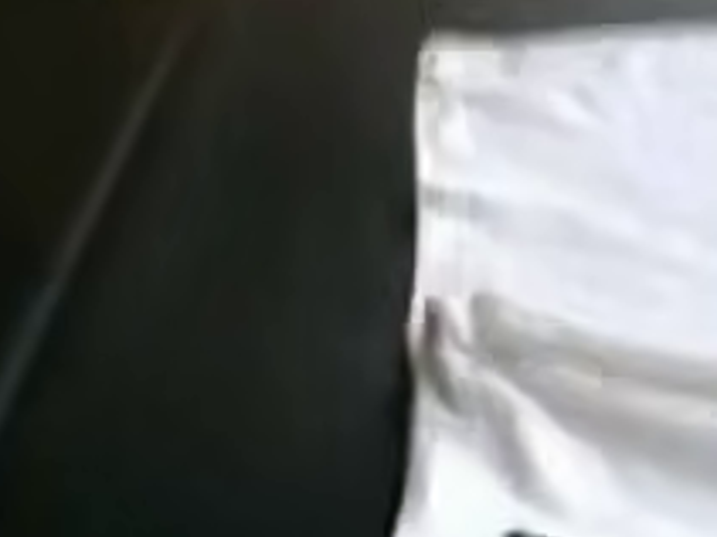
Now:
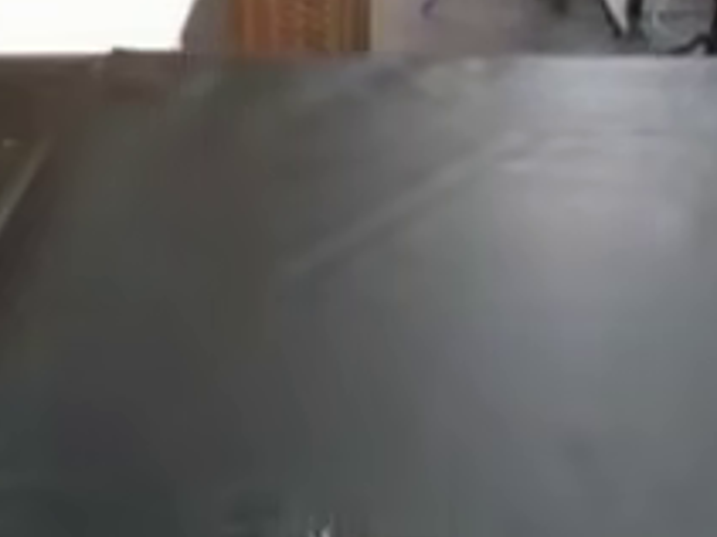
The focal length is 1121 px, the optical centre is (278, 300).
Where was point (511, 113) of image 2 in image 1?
out of view
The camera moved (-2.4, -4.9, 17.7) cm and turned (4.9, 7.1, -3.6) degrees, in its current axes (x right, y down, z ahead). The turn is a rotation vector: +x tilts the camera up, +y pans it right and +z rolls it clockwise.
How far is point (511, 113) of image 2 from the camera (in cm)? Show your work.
In image 1: out of view, so can't triangulate
Depth ≈ 47.5 cm
